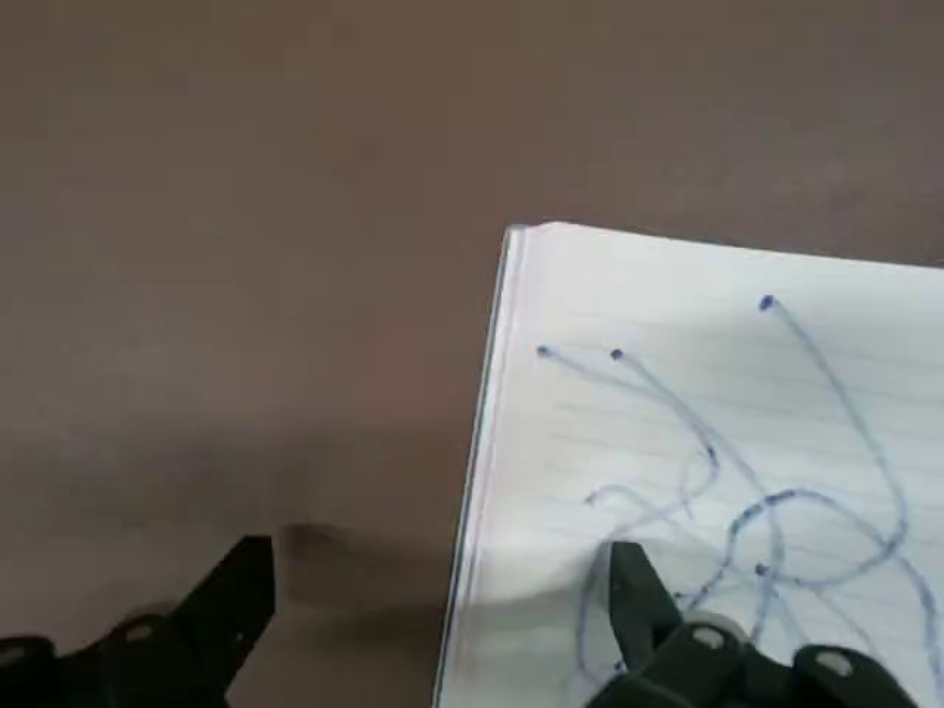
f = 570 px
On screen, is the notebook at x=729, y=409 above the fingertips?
Yes.

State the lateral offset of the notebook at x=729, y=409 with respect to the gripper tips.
Around 0.072m right.

